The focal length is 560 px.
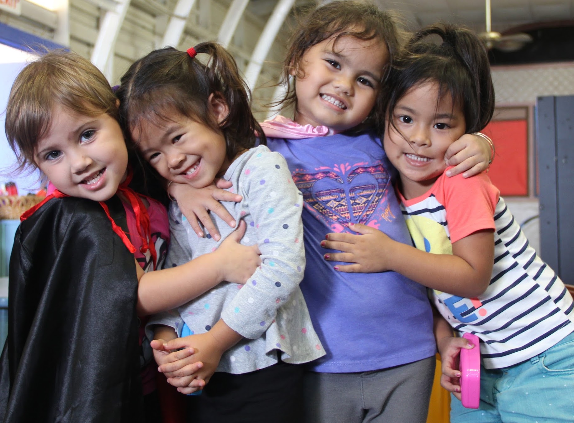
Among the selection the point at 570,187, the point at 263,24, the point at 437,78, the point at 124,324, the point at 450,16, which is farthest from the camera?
the point at 450,16

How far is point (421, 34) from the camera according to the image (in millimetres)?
1437

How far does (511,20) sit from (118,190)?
8.17 m

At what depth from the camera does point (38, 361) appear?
103 cm

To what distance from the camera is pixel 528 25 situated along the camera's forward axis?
8.15 meters

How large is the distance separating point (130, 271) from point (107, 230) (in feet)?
0.31

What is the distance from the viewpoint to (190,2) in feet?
13.4

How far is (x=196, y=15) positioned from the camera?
16.1 ft

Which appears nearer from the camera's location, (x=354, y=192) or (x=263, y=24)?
(x=354, y=192)

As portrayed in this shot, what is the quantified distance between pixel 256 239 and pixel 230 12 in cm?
393

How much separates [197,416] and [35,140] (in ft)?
2.05

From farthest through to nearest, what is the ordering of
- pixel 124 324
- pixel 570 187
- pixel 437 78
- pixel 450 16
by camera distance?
1. pixel 450 16
2. pixel 570 187
3. pixel 437 78
4. pixel 124 324

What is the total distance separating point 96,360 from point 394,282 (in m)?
0.63

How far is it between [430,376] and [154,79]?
0.89 metres

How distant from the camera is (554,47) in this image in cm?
821

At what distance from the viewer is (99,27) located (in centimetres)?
389

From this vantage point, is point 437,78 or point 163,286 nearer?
point 163,286

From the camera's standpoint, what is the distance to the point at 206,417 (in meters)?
1.10

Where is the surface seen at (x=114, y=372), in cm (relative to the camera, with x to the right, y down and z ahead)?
(-32, 30, 104)

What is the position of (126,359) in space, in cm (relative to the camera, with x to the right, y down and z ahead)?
(-30, 28, 106)

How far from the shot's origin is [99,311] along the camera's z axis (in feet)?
3.43

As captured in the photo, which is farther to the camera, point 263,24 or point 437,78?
point 263,24

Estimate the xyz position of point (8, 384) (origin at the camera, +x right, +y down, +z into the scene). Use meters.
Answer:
(-0.55, 0.34, 1.11)
